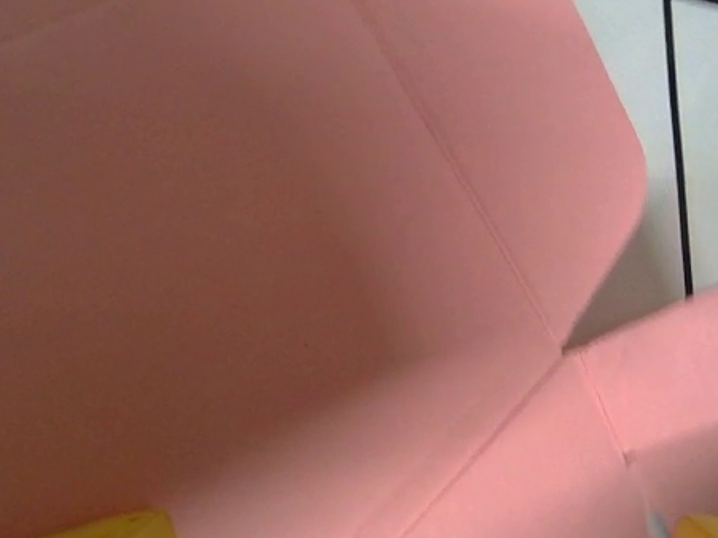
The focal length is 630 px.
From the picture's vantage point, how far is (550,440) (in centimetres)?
13.9

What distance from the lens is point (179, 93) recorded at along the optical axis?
0.106 metres

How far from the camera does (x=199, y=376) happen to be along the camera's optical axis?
0.103 m

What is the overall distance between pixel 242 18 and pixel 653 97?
0.113m

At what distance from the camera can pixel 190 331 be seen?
0.339 ft

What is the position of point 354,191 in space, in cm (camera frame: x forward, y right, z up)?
(11.9, -0.1, 1.4)

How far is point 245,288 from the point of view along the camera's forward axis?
10.8cm

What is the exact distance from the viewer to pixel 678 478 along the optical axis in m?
0.162

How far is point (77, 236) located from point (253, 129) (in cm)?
3.4

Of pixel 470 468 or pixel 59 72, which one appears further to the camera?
pixel 470 468

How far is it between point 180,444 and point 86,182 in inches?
1.68

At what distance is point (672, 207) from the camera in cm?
16.9

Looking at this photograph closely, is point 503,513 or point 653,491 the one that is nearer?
point 503,513

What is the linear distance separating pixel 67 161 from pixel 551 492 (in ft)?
0.385

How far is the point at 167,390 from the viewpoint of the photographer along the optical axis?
0.101m

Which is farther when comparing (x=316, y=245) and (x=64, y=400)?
(x=316, y=245)

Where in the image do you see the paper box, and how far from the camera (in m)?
(308, 249), 0.114 m

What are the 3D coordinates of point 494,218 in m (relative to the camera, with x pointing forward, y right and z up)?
(0.134, 0.029, 0.011)
